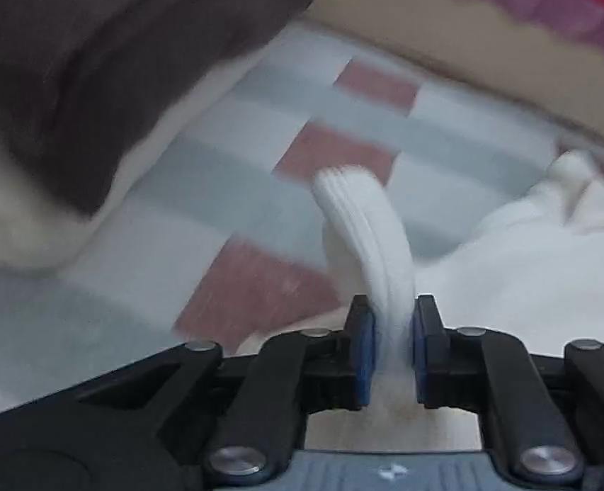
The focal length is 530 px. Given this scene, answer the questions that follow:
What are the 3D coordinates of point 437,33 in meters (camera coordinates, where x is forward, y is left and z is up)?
(0.463, -0.125, 0.202)

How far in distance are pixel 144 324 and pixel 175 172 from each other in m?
0.101

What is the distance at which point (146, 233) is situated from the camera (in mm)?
253

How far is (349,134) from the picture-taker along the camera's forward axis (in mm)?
353

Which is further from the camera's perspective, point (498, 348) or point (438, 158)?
point (438, 158)

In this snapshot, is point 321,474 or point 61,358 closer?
point 321,474

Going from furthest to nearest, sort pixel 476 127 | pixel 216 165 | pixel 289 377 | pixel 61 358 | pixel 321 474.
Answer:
pixel 476 127, pixel 216 165, pixel 61 358, pixel 289 377, pixel 321 474

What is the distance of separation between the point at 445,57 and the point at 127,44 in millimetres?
364

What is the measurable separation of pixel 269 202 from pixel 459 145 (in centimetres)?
17.2

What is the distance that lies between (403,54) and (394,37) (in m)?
0.020

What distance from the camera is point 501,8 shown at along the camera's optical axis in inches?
16.60

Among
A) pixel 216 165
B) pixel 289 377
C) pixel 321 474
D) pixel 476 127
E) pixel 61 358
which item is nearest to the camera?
pixel 321 474

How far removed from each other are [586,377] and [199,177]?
24.3cm

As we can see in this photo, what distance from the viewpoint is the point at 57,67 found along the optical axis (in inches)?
6.48

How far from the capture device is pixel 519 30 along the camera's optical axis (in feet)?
1.406

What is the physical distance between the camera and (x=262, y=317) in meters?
0.234

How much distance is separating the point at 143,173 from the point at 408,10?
31.9cm

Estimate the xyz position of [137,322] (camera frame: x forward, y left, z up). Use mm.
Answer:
(218, 71, -33)

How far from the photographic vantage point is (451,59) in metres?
0.474

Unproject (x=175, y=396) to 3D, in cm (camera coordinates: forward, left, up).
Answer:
(8.1, 2.1, -2.4)

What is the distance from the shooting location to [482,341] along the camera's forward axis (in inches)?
3.98

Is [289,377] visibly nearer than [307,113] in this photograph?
Yes

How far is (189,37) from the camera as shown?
0.782 ft
